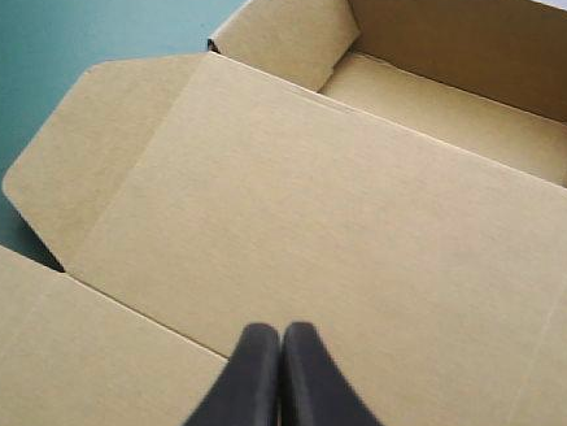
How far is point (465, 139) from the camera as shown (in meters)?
0.56

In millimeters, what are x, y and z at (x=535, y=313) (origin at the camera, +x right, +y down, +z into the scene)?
(134, 53, 347)

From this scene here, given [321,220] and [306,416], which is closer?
[306,416]

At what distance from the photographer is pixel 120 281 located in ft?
1.24

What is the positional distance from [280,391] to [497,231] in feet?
0.95

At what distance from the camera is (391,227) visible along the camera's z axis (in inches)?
14.50

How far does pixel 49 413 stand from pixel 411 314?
20.7cm

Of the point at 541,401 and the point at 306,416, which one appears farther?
the point at 541,401

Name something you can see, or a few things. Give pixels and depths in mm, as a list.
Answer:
- lid (350, 230): 370 mm
- tray (467, 60): 575 mm

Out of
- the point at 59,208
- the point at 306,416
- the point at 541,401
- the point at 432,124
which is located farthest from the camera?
the point at 432,124

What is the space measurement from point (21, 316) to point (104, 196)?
0.281 ft

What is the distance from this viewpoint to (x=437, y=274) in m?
0.36

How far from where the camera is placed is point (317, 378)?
96mm

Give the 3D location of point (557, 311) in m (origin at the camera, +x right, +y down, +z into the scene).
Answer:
(0.145, 0.052, 0.348)

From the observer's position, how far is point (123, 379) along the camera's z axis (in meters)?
0.36

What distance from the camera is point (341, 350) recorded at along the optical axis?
13.72 inches

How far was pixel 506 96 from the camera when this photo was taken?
58.8cm

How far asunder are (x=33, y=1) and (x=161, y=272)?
39.4cm
